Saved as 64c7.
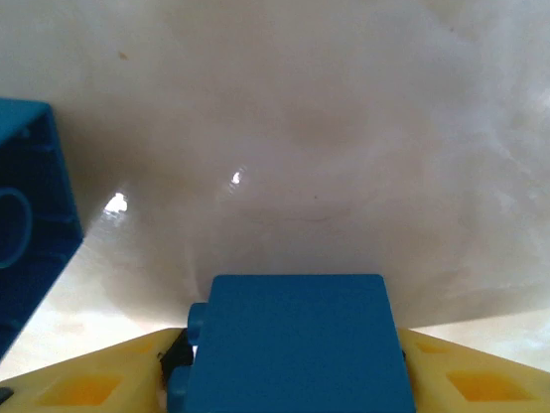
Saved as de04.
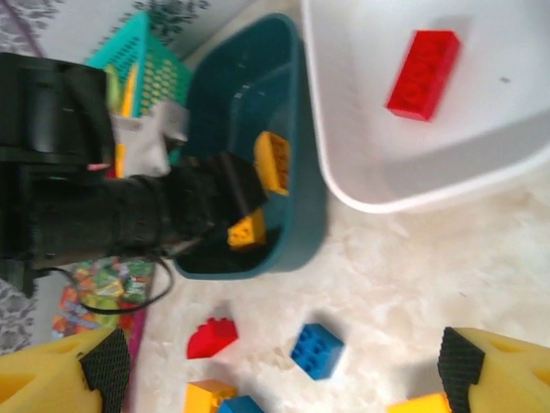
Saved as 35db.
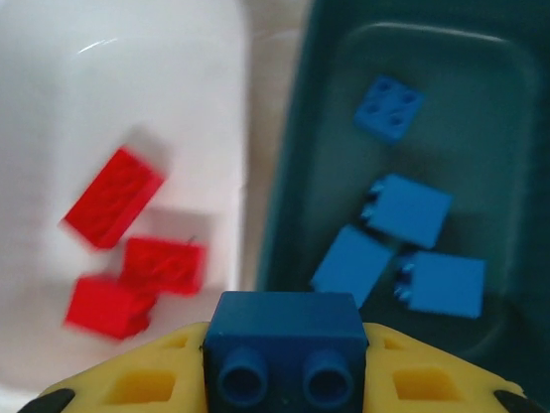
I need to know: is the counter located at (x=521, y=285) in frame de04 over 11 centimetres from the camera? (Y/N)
Y
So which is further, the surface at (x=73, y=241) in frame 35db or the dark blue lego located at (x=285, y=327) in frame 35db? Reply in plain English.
Farther: the surface at (x=73, y=241) in frame 35db
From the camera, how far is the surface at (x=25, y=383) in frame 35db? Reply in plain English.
It's roughly 22 centimetres from the lens.
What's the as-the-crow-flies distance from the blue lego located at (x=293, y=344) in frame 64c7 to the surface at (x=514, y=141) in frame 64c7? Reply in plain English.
About 5 centimetres apart.
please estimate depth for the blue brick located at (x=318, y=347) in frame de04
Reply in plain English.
Maybe 30 centimetres.
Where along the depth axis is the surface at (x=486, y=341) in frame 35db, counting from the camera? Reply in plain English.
The depth is 24 centimetres.
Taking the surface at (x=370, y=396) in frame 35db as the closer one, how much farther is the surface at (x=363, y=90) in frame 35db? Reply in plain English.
Around 20 centimetres deeper.
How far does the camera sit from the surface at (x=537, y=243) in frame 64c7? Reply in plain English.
Around 8 centimetres.
